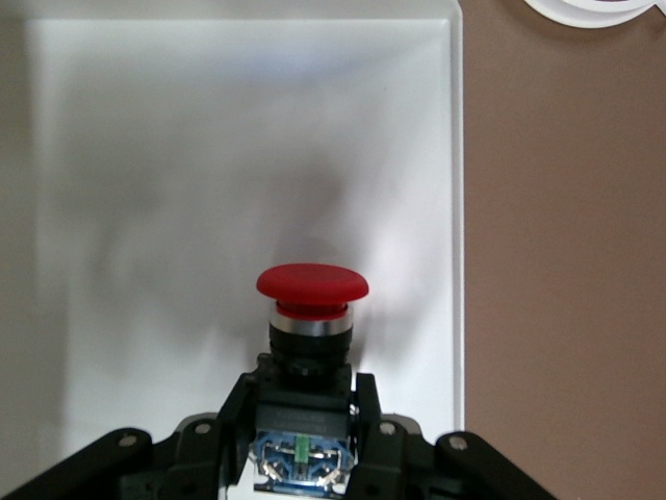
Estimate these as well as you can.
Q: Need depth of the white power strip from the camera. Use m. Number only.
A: no white power strip in this image
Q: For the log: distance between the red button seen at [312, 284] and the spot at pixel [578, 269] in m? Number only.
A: 0.29
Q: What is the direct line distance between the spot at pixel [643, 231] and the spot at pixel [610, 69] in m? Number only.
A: 0.14
